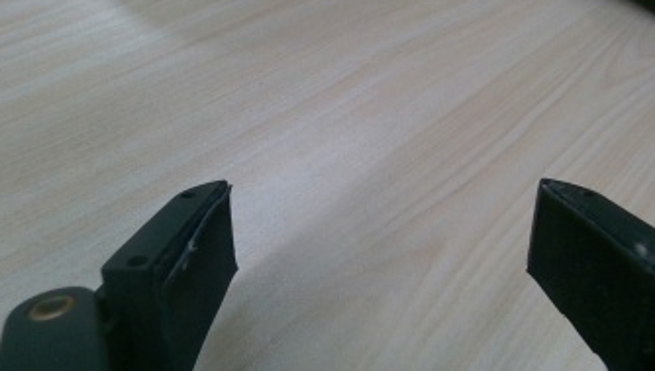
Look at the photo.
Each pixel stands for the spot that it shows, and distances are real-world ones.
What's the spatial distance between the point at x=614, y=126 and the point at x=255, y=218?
0.176 m.
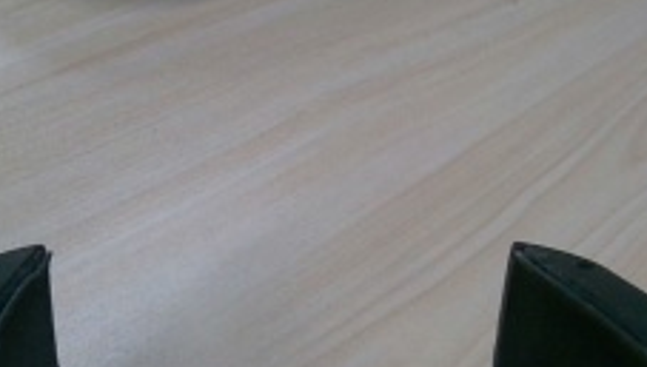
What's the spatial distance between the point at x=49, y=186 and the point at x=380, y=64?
0.122 m.
